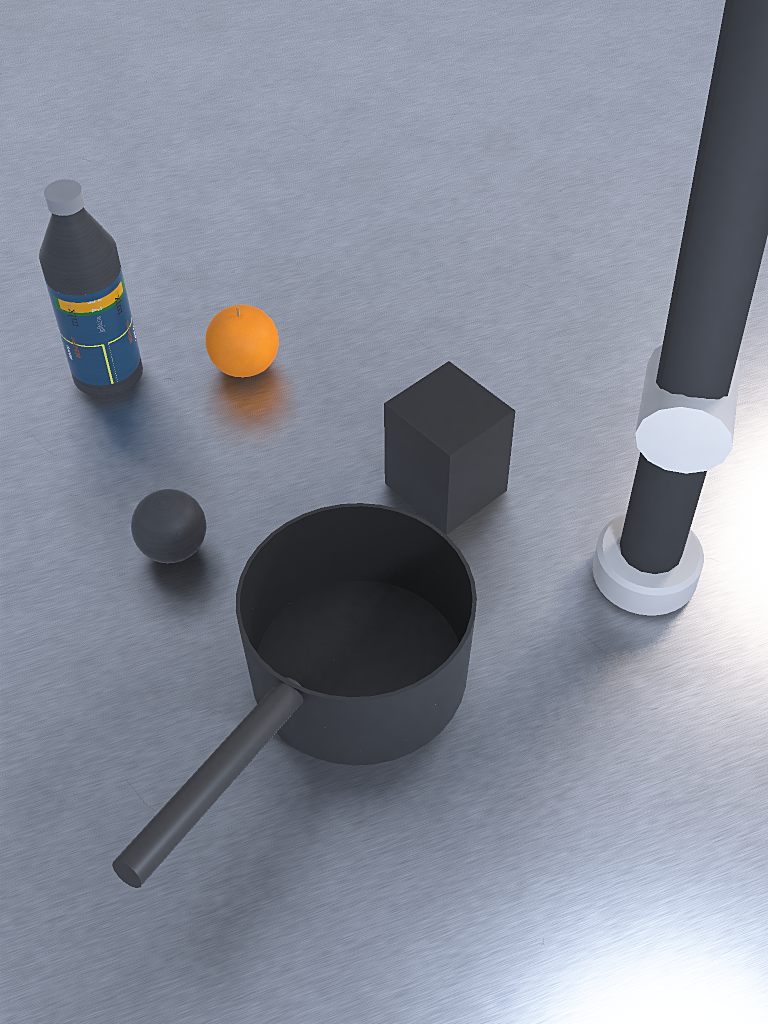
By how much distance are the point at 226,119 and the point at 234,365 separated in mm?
430

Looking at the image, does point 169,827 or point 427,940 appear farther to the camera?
point 427,940

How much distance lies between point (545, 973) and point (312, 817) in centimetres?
18.9

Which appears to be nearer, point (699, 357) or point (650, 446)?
point (699, 357)

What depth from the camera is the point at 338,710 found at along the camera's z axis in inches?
33.31

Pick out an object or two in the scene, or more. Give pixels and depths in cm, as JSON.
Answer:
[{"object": "pot", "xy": [336, 637], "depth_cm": 97.4}, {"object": "ball", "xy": [168, 526], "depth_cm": 98.2}]

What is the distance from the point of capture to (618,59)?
4.883 ft

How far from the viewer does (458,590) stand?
935mm

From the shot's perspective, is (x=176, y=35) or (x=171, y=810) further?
(x=176, y=35)

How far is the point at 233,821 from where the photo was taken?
88.3 centimetres

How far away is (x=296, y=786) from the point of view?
89.9 cm

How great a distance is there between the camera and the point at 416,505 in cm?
105.3

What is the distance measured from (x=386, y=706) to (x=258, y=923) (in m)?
0.17

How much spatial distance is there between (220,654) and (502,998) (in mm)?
329

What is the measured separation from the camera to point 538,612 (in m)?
0.99

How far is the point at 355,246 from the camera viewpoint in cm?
127.6

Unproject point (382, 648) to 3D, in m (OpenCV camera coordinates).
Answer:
(-0.001, 0.105, 0.967)

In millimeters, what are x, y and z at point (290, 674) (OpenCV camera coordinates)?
(-71, 123, 953)
